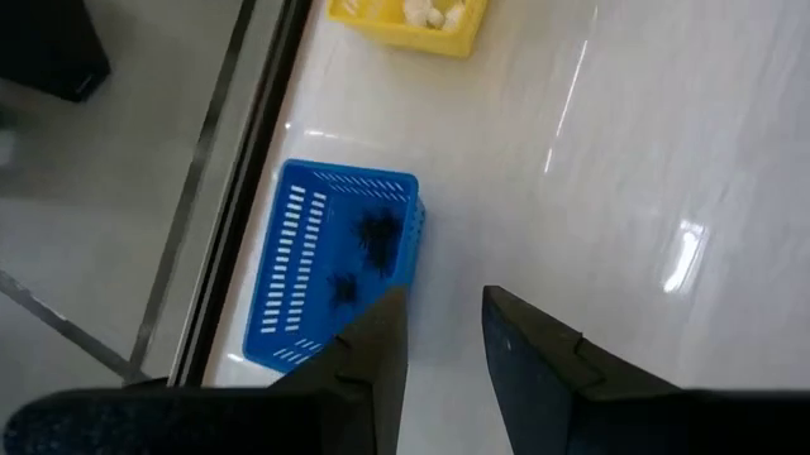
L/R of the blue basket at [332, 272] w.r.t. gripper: Left.
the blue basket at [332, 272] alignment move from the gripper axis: Left: 7 centimetres; down: 9 centimetres.
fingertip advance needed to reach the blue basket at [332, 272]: 21 centimetres.
